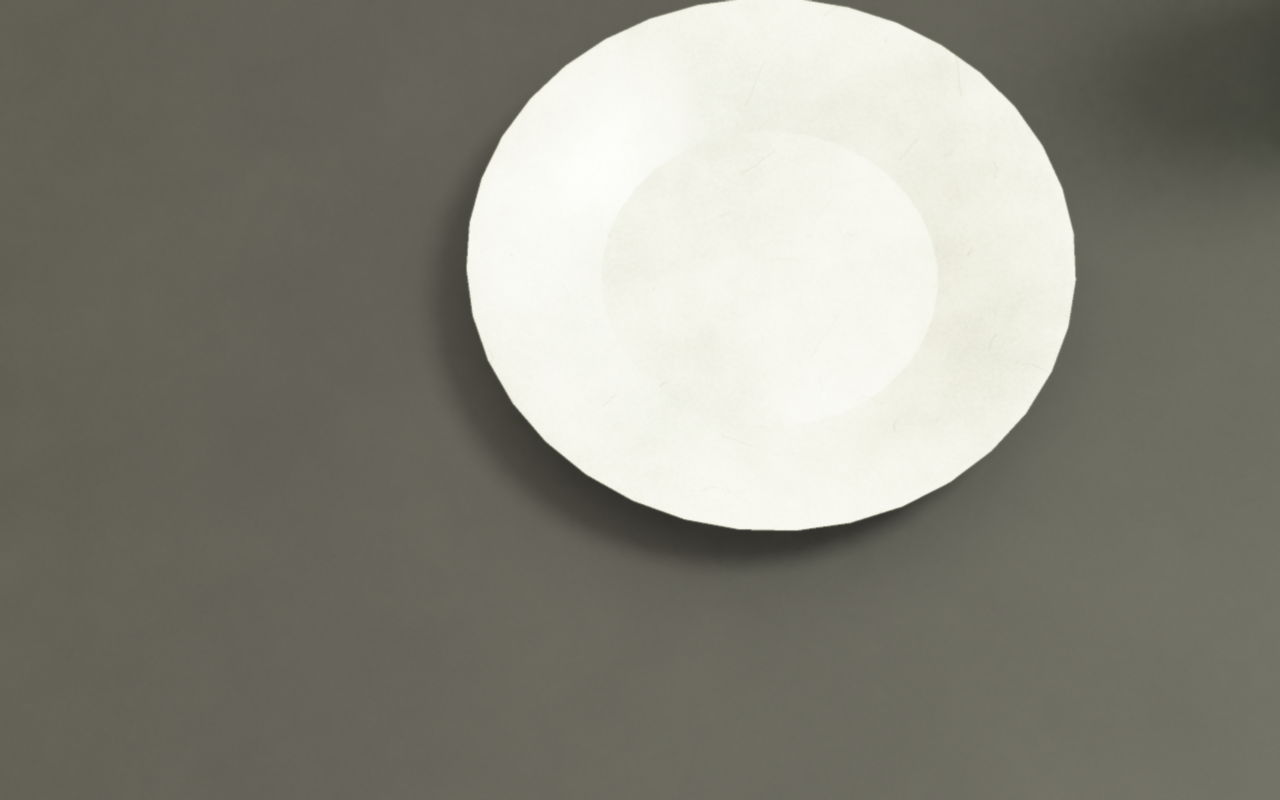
(1) What's the camera's distance to the plate at (771, 264)? Reply in plain English.
Solution: I'd estimate 72.5 cm.
(2) need distance the plate at (771, 264) to the spot at pixel (847, 360)
Reply in plain English.
Solution: 3.5 cm
(3) depth of the spot at pixel (621, 408)
Reply in plain English.
Solution: Roughly 70.0 cm.
